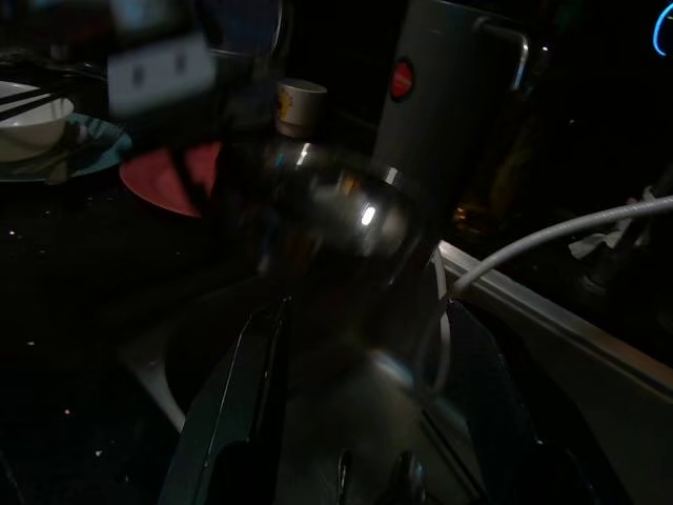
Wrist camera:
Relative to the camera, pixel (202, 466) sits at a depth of 6.2 cm.
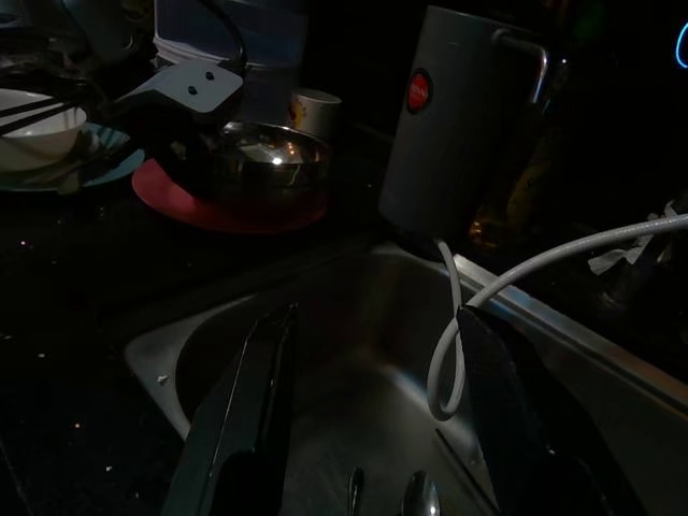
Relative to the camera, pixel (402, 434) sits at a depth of 52.9 cm.
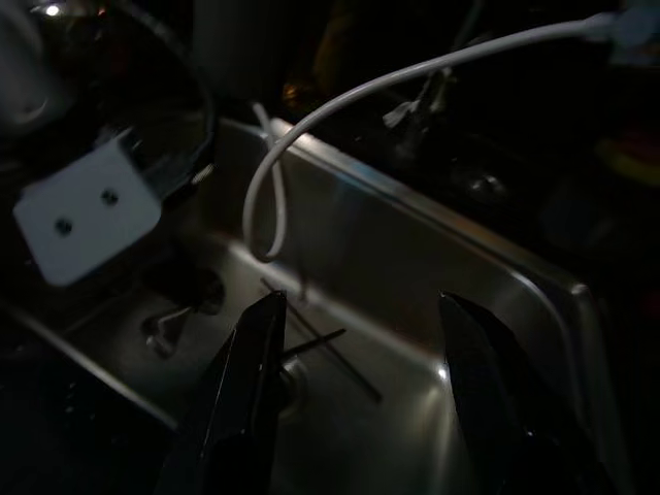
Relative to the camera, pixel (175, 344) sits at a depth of 48.8 cm.
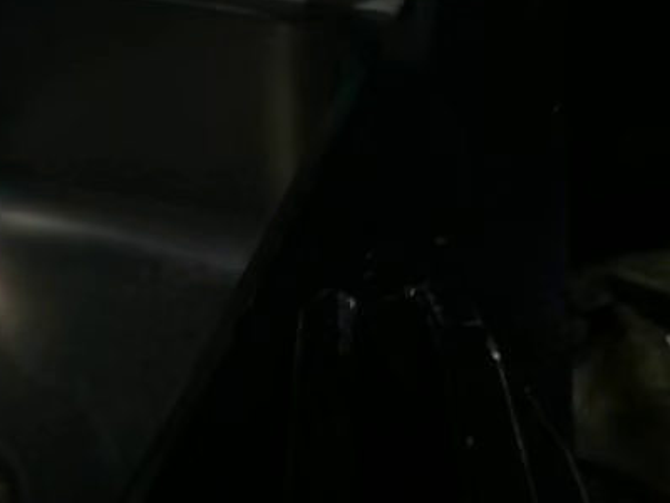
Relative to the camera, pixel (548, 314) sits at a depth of 15.2 cm.
